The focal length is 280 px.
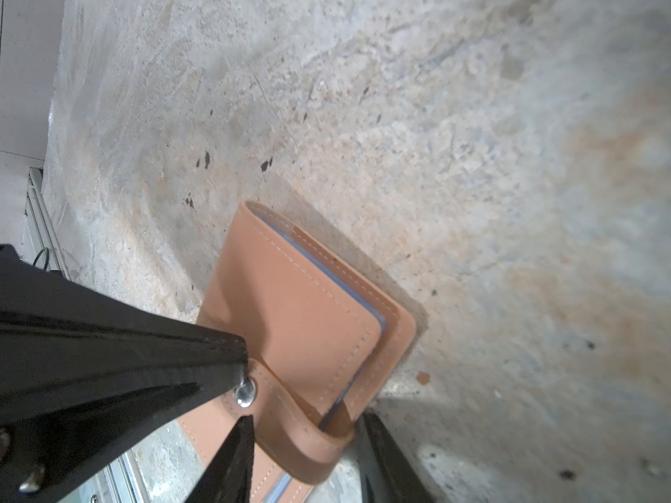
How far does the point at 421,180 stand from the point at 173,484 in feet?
0.714

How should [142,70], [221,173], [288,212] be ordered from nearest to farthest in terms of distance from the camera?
[288,212] → [221,173] → [142,70]

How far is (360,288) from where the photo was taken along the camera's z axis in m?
0.092

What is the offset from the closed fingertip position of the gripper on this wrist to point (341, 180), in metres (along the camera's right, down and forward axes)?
(0.012, -0.080, 0.016)

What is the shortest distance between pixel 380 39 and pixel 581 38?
53 mm

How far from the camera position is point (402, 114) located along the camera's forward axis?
0.312 feet

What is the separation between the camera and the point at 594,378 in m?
0.068

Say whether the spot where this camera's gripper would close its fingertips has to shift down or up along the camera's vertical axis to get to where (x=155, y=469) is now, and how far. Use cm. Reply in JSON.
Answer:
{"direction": "down", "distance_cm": 8.5}

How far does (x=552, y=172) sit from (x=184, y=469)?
0.715ft

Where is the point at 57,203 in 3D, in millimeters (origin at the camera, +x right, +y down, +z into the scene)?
(-347, -56, 322)

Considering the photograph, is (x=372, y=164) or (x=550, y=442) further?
(x=372, y=164)

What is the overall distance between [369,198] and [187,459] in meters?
0.176

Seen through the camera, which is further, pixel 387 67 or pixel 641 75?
pixel 387 67

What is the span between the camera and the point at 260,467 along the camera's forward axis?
0.093 metres

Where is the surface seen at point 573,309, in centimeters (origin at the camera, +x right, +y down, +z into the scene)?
(5.5, 1.3, 7.1)

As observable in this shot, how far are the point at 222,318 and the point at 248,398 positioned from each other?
0.031 meters

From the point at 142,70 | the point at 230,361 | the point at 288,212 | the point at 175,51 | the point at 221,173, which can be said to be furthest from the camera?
the point at 142,70

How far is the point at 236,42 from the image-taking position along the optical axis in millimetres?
141

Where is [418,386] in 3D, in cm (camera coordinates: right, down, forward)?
(2.5, 3.9, 8.8)

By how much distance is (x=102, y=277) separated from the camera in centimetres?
23.4

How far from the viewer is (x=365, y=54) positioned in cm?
10.3

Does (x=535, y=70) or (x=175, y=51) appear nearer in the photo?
(x=535, y=70)

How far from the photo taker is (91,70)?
0.840 ft

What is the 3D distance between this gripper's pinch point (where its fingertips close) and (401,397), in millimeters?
34

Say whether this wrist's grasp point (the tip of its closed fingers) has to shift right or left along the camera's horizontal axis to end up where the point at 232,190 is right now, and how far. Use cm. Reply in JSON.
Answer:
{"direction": "left", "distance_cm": 4.1}

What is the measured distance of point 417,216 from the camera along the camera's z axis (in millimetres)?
91

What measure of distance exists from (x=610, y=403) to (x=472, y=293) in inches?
1.34
